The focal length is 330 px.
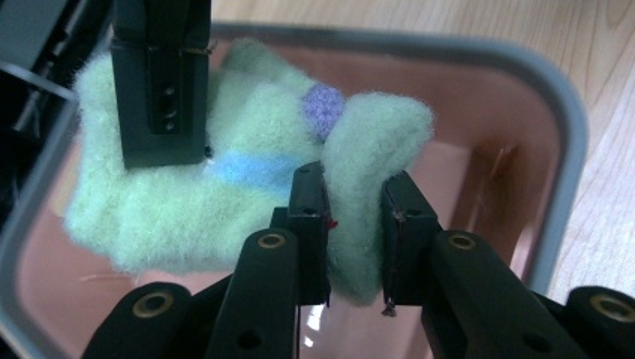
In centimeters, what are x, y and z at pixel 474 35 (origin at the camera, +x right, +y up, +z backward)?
(10.1, 9.4, -20.9)

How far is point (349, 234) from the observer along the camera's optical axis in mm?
88

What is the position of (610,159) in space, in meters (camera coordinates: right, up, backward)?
(0.148, 0.010, -0.163)

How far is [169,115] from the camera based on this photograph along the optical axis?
8.1cm

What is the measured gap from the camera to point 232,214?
0.307 feet

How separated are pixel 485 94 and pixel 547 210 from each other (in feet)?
0.180

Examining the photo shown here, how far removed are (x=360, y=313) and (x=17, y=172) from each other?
1.932 m

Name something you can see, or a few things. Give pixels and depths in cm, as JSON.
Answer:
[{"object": "pale green fuzzy glove", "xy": [226, 186], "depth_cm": 9.5}]

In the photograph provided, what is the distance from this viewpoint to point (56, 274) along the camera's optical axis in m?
0.215

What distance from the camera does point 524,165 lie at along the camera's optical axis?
0.457 feet

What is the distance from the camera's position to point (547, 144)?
0.360ft

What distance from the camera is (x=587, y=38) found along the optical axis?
0.182 metres

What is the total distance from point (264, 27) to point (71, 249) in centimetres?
20.0

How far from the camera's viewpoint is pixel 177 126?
0.084 meters

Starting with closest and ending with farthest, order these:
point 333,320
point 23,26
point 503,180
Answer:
point 503,180
point 333,320
point 23,26

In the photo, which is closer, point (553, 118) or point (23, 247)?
point (553, 118)

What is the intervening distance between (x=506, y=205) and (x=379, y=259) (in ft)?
0.370
